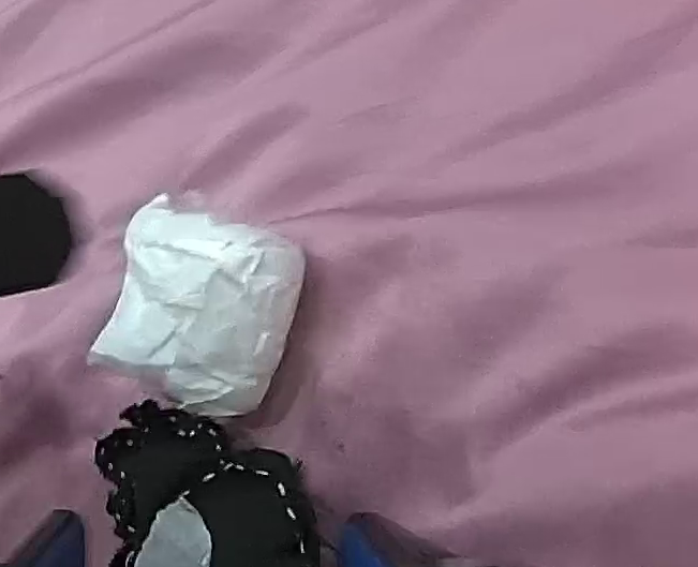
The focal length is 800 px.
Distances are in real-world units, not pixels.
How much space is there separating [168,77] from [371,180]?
9.1 cm

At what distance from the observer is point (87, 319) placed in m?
0.213

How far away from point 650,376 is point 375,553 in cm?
5.9

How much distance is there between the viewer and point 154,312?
0.539ft

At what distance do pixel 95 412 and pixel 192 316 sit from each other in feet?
0.198

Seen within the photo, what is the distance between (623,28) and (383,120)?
2.43 inches

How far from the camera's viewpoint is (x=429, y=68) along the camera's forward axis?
19.0 centimetres

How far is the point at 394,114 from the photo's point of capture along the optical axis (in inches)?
7.49

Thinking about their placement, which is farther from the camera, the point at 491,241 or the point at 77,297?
the point at 77,297

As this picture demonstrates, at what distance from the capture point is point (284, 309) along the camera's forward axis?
16.5 cm

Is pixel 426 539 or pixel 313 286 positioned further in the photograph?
pixel 313 286

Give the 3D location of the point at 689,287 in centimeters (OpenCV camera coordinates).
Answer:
(6.3, 0.0, 13.7)

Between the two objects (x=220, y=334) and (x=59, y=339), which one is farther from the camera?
(x=59, y=339)

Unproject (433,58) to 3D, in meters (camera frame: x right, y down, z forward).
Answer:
(0.022, -0.055, 0.190)

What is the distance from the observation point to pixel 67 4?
288mm

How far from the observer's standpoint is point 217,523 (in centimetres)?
15.2

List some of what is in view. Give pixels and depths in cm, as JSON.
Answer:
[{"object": "pink bedspread", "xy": [621, 60], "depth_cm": 16.4}, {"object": "white wad", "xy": [203, 318], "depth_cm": 15.9}]

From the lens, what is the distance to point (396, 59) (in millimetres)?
196
